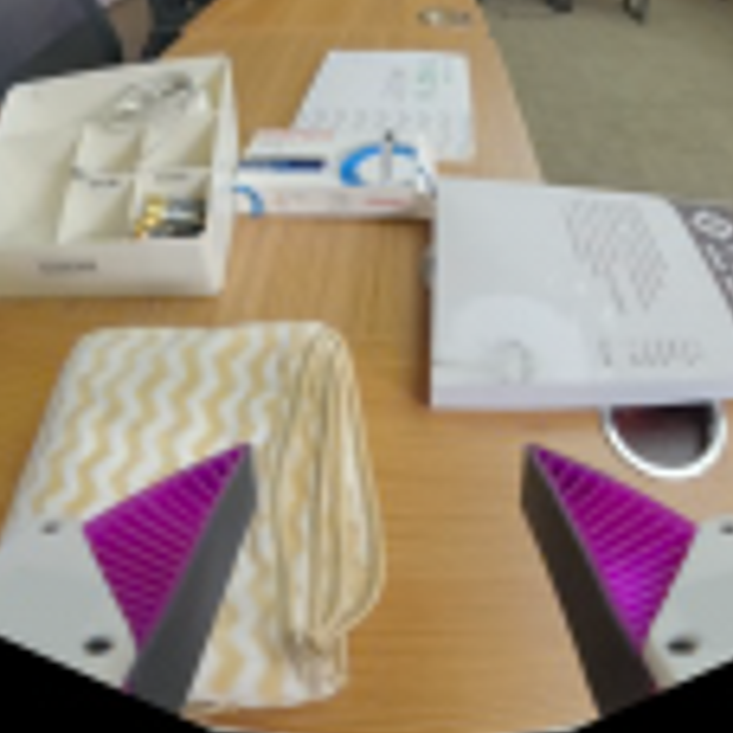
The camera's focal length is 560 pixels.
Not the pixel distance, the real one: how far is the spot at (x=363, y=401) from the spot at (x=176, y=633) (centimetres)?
Approximately 25.0 cm
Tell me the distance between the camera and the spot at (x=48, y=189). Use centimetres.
Approximately 40.7 cm
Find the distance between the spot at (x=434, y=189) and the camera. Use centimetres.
Approximately 42.4 cm
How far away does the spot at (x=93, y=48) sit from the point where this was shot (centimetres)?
Approximately 107.2 cm
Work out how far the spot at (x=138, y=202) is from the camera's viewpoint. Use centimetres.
Approximately 36.4 cm
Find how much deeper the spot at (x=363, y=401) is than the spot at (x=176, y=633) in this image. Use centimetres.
Approximately 24.6 cm
